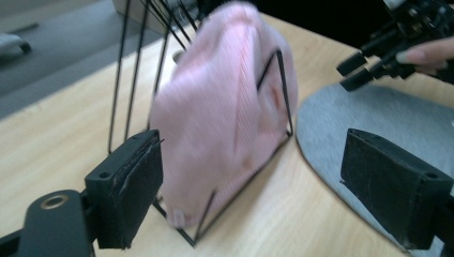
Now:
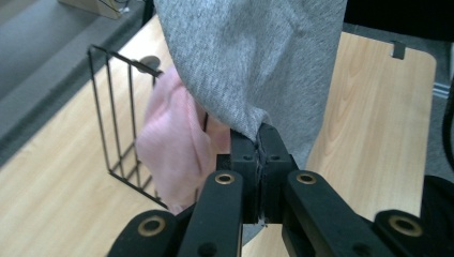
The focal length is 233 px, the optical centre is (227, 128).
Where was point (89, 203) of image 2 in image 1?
[72, 186]
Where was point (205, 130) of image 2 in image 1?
[257, 90]
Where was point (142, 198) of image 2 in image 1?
hidden
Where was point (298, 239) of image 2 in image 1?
on the gripper
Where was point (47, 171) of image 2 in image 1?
[41, 138]
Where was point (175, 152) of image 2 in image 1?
[205, 117]
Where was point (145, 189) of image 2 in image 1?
hidden
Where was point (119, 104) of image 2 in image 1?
[143, 88]
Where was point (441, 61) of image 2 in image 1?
out of view
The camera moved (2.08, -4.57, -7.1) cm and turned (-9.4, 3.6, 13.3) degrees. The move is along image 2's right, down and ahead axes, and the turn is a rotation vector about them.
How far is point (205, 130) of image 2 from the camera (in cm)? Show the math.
In image 1: (257, 90)
Lens distortion: small
Corrected for the turn = (257, 90) rotated by (9.4, -3.6, -13.3) degrees = (229, 45)
Shift in y = 45 - 130 = -85 px
Pixels from centre = 45 - 128 = -83 px
Depth = (focal length · move down - pixels from centre · move ahead) / shift = (233 · (-4.57) - (-83) · (-7.1)) / (-85) = (-1064.81 - 589.3) / (-85) = -1654.11 / (-85) = 19.5 cm
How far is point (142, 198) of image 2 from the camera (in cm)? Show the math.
In image 1: hidden, so can't triangulate
Estimated depth ≈ 34.1 cm
